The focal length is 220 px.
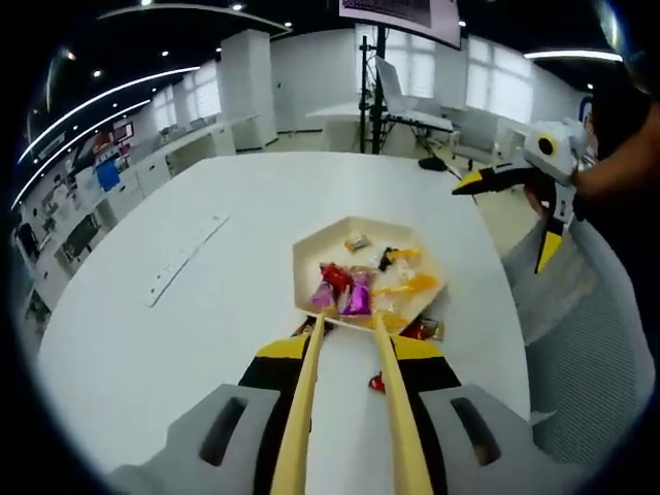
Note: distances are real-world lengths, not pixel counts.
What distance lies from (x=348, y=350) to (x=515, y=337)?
0.759ft

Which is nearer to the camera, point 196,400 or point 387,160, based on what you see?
point 196,400

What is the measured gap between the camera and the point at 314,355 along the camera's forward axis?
87 mm

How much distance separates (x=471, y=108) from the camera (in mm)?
3323

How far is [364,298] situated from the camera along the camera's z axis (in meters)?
0.259

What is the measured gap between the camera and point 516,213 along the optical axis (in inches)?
72.01

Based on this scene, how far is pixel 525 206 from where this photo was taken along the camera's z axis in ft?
6.407

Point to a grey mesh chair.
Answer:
[588,340]

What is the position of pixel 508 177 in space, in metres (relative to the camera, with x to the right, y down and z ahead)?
(0.222, -0.091, 0.228)

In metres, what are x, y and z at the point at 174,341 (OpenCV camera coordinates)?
(-0.246, 0.140, 0.216)

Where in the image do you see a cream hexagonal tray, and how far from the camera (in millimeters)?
(306, 260), 328 millimeters

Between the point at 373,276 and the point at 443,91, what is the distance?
467.3cm

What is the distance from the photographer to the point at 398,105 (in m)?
0.782

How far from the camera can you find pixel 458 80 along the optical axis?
3.009 metres

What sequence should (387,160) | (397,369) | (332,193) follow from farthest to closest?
(387,160) → (332,193) → (397,369)

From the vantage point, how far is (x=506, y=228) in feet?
5.375

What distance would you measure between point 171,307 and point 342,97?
15.528 feet

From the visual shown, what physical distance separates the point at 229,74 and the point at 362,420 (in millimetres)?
4930

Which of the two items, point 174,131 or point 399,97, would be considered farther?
point 174,131
